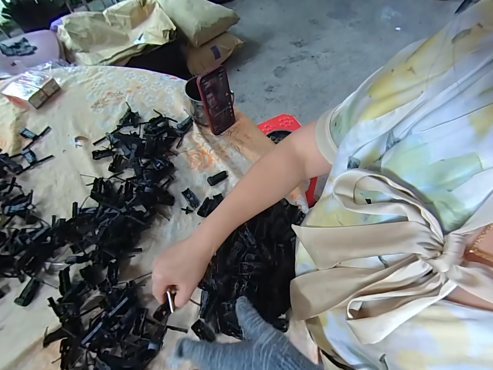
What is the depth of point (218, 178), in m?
0.57
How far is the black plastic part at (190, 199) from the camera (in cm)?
54.8
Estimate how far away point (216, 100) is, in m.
0.58
